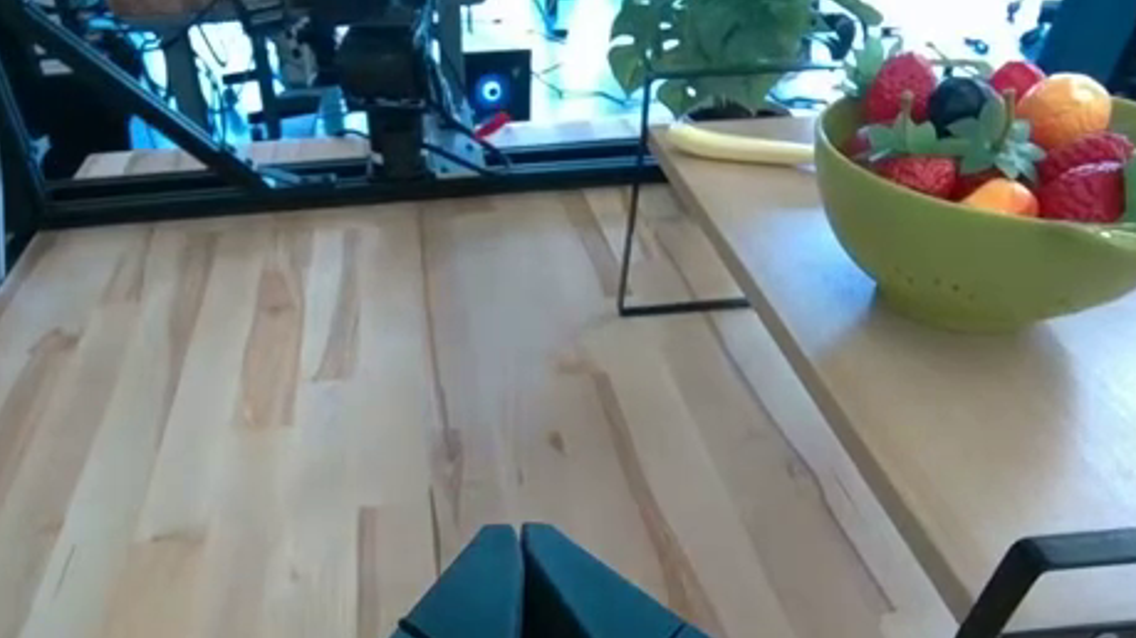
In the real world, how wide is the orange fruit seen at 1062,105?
roughly 3.0 centimeters
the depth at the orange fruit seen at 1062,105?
roughly 29.1 centimeters
